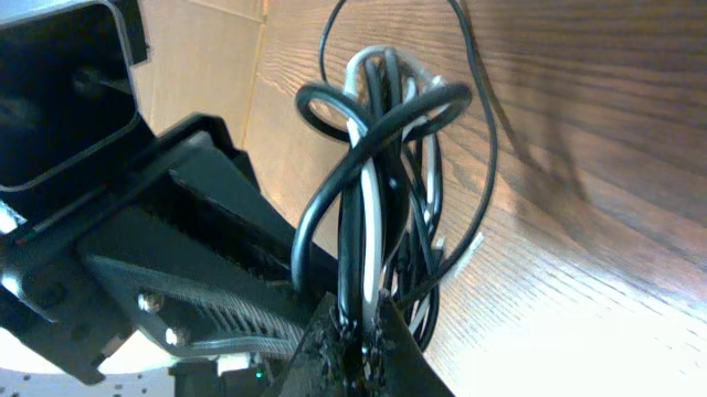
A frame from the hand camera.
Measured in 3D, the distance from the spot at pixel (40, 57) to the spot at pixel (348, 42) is 39.4 centimeters.
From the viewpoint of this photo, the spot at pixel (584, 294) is 17.8 centimeters away.
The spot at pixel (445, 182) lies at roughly 27.0 centimeters from the camera.
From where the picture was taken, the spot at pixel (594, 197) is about 17.7 centimeters away.
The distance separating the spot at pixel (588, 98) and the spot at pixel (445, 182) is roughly 10.8 centimeters.
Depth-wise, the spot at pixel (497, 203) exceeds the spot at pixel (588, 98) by 4.4 centimeters.
